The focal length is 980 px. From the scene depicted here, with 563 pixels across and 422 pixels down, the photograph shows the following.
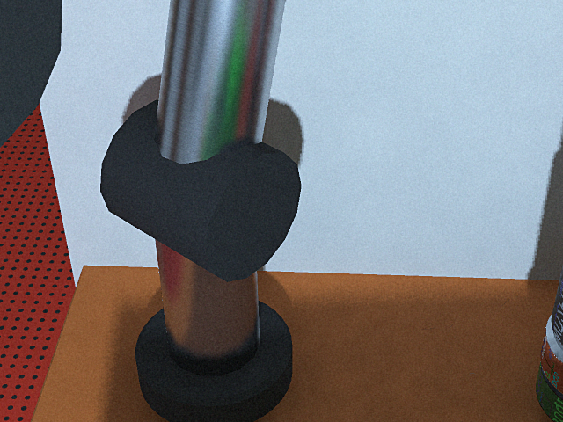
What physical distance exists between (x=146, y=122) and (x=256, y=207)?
0.09m

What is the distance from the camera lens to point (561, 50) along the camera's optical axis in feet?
2.29

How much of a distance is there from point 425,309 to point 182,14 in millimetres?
355

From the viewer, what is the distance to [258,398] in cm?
69.9

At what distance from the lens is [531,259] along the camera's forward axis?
81.8cm

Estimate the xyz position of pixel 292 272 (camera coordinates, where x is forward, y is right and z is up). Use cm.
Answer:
(84.4, 0.9, -5.3)

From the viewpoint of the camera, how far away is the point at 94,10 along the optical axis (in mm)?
701

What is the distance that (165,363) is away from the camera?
2.344 feet

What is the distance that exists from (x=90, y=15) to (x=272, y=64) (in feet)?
0.59

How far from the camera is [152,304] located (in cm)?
81.4

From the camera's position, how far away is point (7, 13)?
1.000 feet

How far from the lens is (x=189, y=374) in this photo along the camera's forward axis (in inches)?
27.79

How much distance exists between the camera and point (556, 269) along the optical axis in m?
0.82

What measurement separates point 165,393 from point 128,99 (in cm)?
22.3

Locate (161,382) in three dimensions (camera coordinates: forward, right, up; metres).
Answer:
(0.700, -0.086, -0.123)

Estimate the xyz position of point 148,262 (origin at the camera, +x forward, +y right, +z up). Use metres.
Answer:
(0.848, -0.116, -0.045)
